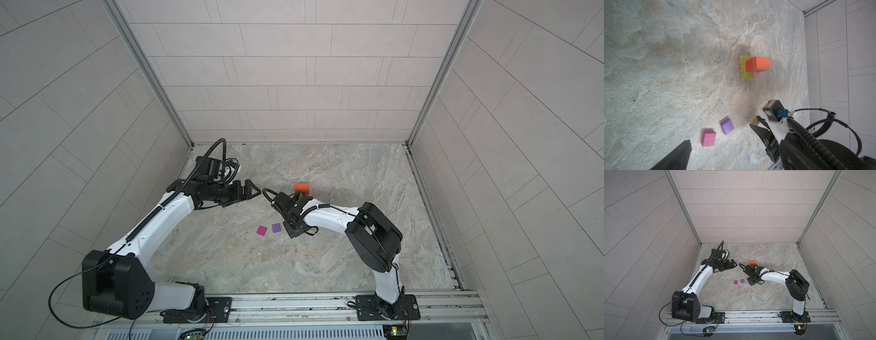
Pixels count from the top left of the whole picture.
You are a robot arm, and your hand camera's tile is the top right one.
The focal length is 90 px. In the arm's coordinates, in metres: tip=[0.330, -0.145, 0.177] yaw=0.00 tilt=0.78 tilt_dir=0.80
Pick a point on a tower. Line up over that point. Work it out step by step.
Tower: pixel (754, 68)
Spot straight below the gripper: (694, 117)
Error right in the image ≈ 0.141 m
Error up in the image ≈ 0.120 m
Image right, in the arm's axes = (cos(yaw), sin(yaw)) = (cos(0.00), sin(0.00)) = (1.000, 0.000)
Image up, in the arm's axes = (-sin(yaw), cos(yaw)) = (0.000, 1.000)
Move = error right × image right + error up × image up = 0.141 × (1.000, 0.000) + 0.120 × (0.000, 1.000) = (0.141, 0.120) m
Goal = tip + move = (0.330, -0.145) + (0.141, 0.120) = (0.471, -0.025) m
Length of the move = √(0.141² + 0.120²) = 0.185 m
Lined up to begin with (within 0.02 m)? 0.185 ≥ 0.02, so no
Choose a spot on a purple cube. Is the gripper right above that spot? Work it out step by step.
Purple cube: pixel (727, 126)
Spot straight below the gripper: (694, 117)
Error right in the image ≈ 0.085 m
Error up in the image ≈ -0.034 m
Image right, in the arm's axes = (cos(yaw), sin(yaw)) = (cos(0.00), sin(0.00)) = (1.000, 0.000)
Image up, in the arm's axes = (-sin(yaw), cos(yaw)) = (0.000, 1.000)
Move = error right × image right + error up × image up = 0.085 × (1.000, 0.000) + (-0.034) × (0.000, 1.000) = (0.085, -0.034) m
Goal = tip + move = (0.330, -0.145) + (0.085, -0.034) = (0.415, -0.179) m
Length of the move = √(0.085² + (-0.034)²) = 0.092 m
Lined up (within 0.02 m)? 0.092 ≥ 0.02, so no
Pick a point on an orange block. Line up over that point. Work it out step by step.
Orange block: pixel (761, 63)
Spot straight below the gripper: (694, 117)
Error right in the image ≈ 0.158 m
Error up in the image ≈ 0.134 m
Image right, in the arm's axes = (cos(yaw), sin(yaw)) = (cos(0.00), sin(0.00)) = (1.000, 0.000)
Image up, in the arm's axes = (-sin(yaw), cos(yaw)) = (0.000, 1.000)
Move = error right × image right + error up × image up = 0.158 × (1.000, 0.000) + 0.134 × (0.000, 1.000) = (0.158, 0.134) m
Goal = tip + move = (0.330, -0.145) + (0.158, 0.134) = (0.488, -0.011) m
Length of the move = √(0.158² + 0.134²) = 0.207 m
Lined up to begin with (within 0.02 m)? 0.207 ≥ 0.02, so no
